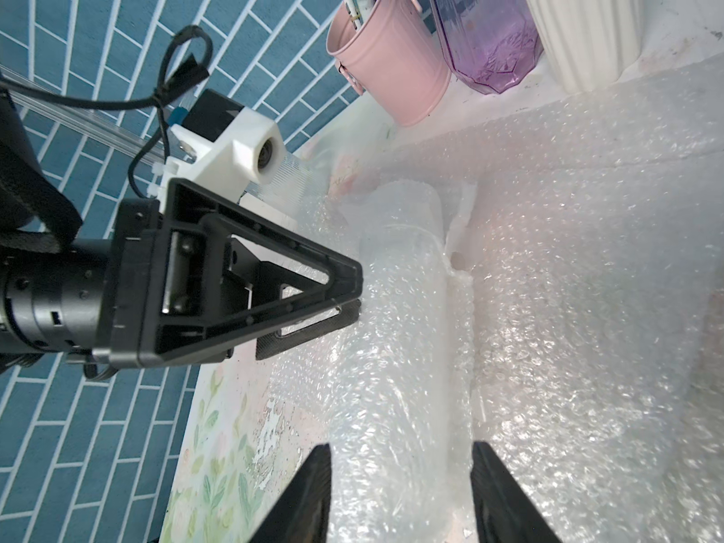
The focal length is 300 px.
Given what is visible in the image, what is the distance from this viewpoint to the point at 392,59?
326 millimetres

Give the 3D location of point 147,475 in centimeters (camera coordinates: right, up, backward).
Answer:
(-41.6, -37.4, -63.1)

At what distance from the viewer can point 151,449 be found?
644 millimetres

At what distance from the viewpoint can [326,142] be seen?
56.2 centimetres

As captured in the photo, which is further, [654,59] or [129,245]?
[654,59]

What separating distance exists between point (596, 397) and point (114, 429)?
0.780 meters

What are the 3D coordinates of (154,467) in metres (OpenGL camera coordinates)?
(-0.409, -0.364, -0.640)

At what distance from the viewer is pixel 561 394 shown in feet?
0.605

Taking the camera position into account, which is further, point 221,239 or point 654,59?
point 654,59

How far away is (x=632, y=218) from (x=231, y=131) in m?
0.253

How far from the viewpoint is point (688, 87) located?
0.602 feet

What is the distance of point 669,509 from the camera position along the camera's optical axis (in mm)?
136

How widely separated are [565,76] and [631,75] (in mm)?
45

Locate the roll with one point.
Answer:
(396, 358)

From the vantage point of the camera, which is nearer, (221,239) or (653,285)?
(221,239)

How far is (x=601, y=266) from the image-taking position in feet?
0.620

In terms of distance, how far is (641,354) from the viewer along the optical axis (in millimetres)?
161

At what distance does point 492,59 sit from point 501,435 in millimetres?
295
